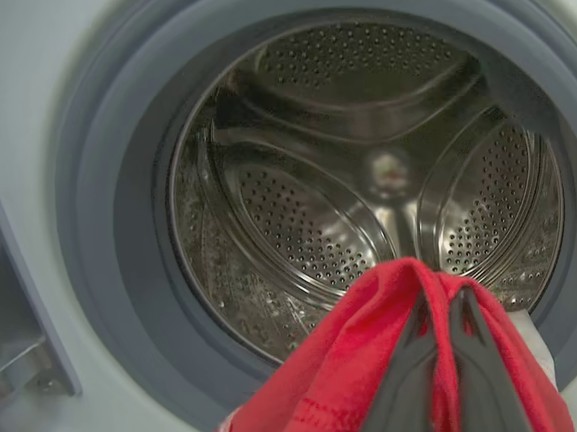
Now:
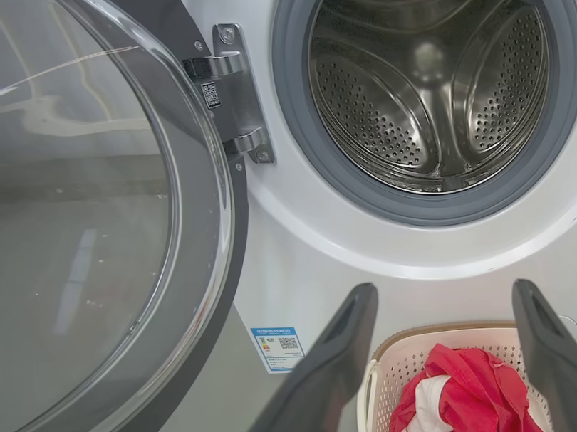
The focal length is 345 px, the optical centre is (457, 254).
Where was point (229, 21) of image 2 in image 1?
out of view
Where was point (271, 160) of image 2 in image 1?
[66, 390]
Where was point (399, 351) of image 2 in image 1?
out of view
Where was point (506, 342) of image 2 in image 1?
out of view
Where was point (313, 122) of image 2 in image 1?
[144, 326]
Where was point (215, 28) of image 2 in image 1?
out of view
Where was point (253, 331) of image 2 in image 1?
out of view
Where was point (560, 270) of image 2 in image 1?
out of view
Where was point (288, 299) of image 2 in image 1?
out of view
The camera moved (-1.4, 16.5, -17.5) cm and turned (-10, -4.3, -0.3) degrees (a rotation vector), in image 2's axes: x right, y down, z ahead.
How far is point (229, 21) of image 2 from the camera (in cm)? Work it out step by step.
Match in image 1: out of view, so can't triangulate
Estimated depth: about 33.7 cm
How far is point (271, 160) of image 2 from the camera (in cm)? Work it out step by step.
Match in image 1: (66, 390)
Lens distortion: too large to triangulate
Estimated depth: about 41.6 cm
